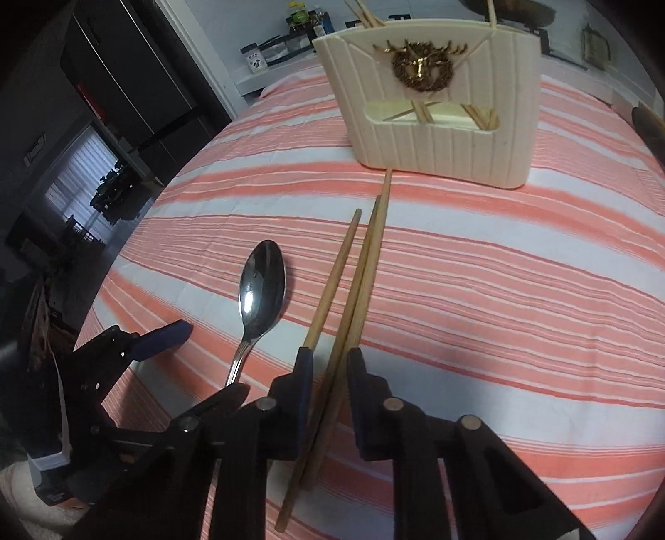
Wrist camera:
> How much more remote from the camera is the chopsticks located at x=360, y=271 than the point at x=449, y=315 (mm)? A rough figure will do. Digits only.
31
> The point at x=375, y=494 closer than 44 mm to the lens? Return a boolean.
False
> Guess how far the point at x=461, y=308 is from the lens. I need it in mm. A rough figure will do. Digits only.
126
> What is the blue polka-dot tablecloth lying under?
The tablecloth isn't blue with polka dots; it has reddish-orange and white stripes.
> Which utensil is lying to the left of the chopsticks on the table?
A metal spoon
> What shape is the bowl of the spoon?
The bowl of the spoon is oval.
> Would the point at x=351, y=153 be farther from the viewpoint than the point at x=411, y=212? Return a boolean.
True
